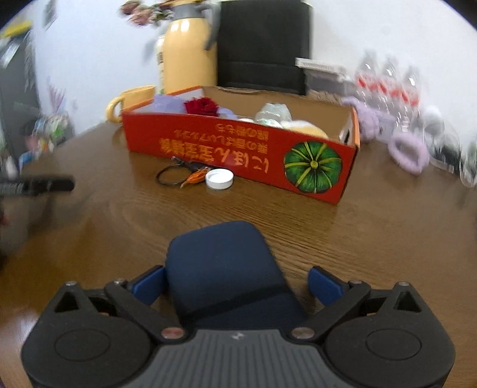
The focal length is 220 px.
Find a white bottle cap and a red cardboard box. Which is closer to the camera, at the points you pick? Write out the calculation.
White bottle cap: pixel (219, 178), depth ≈ 24.4 cm
Red cardboard box: pixel (302, 163), depth ≈ 21.3 cm
Comparison: 21.3 < 24.4
Answer: red cardboard box
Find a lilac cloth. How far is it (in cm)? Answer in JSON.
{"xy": [414, 162], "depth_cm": 30.2}
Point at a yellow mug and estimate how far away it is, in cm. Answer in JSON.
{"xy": [136, 96], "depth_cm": 42.4}
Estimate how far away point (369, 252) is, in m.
0.178
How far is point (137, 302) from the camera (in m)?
0.071
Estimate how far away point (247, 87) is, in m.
0.538
